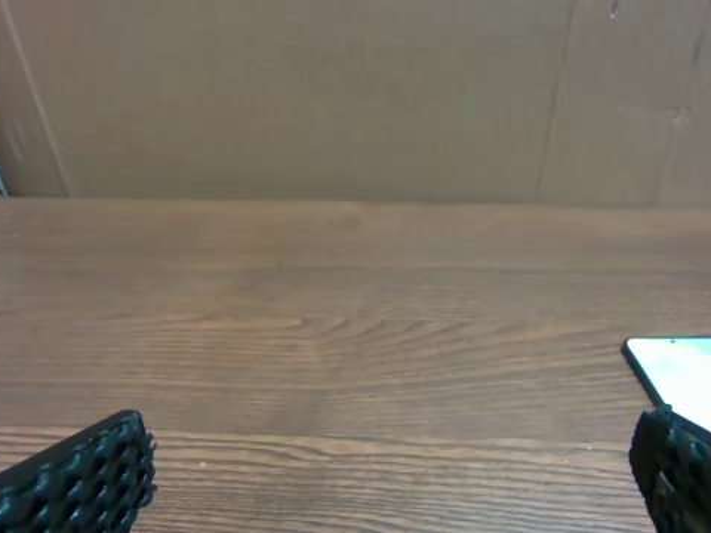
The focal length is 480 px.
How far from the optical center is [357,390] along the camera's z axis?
336 millimetres

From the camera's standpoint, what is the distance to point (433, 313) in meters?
0.41

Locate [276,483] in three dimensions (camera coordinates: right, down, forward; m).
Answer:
(-0.045, 0.124, 0.276)

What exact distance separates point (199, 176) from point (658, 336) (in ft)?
1.83

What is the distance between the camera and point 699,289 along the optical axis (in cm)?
42.2

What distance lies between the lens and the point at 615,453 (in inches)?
11.00

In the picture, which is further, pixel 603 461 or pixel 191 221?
pixel 191 221

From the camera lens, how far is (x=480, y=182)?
60.3cm

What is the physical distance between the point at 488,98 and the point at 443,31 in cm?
8.9

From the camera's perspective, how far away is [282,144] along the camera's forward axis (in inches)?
24.05

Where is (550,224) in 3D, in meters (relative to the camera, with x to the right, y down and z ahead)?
(0.227, -0.049, 0.548)

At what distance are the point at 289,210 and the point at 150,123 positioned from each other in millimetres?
211

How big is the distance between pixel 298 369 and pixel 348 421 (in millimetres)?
63

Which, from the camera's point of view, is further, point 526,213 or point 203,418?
point 526,213

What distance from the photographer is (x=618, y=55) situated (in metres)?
0.51

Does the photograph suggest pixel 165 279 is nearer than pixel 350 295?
No

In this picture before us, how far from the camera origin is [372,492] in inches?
10.54
